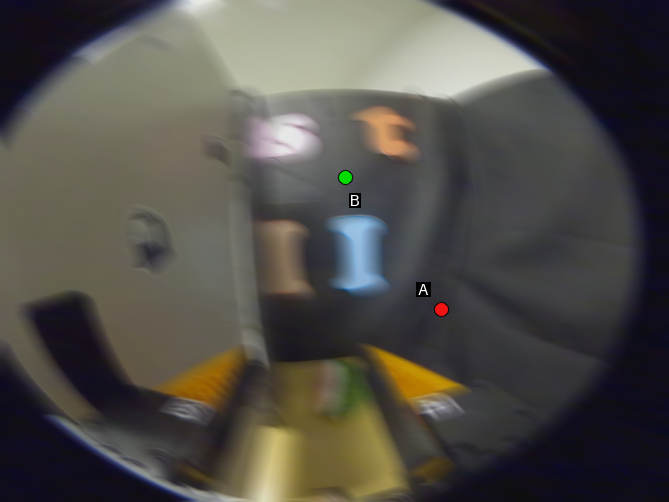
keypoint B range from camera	0.817 m
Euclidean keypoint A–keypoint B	0.732 m
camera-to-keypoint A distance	0.882 m
